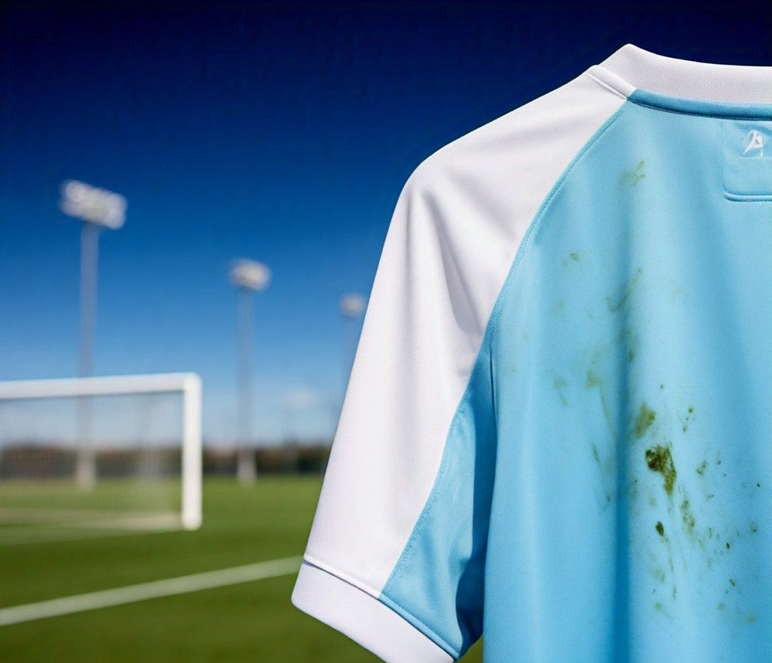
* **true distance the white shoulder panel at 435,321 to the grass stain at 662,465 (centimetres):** 16.8
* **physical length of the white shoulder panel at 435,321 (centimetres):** 35.2
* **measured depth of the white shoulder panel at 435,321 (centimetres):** 86.7
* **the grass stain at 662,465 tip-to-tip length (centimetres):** 3.1
